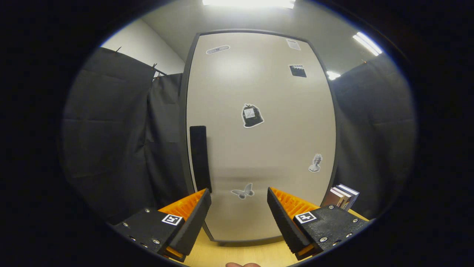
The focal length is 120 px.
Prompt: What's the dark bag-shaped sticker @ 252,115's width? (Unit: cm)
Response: 4 centimetres

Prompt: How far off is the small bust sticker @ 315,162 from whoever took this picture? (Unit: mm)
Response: 247 millimetres

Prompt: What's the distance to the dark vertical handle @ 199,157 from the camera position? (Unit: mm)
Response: 227 millimetres

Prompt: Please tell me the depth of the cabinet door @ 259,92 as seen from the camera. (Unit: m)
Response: 0.24 metres

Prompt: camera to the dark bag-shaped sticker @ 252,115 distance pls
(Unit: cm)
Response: 24 centimetres

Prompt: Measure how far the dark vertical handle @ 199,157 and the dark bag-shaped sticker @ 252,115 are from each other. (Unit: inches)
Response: 6 inches

